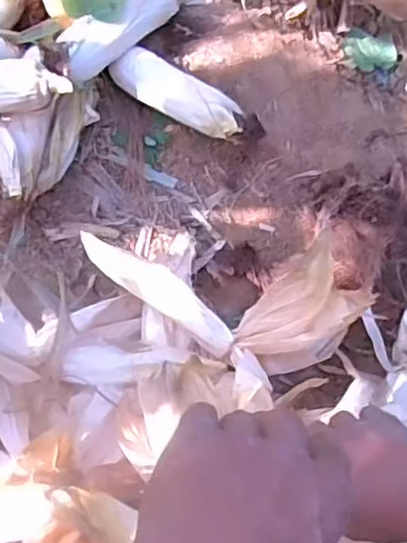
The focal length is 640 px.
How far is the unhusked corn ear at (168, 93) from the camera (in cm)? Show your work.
Edges: (115, 61), (241, 132)
Actual span ≈ 18.7 cm
Span in the image = √((241 - 115)² + (132 - 61)²) = 145 px
Distance = focal length · actual span / span in the image = 640 · 18.7 / 145 = 82.5 cm
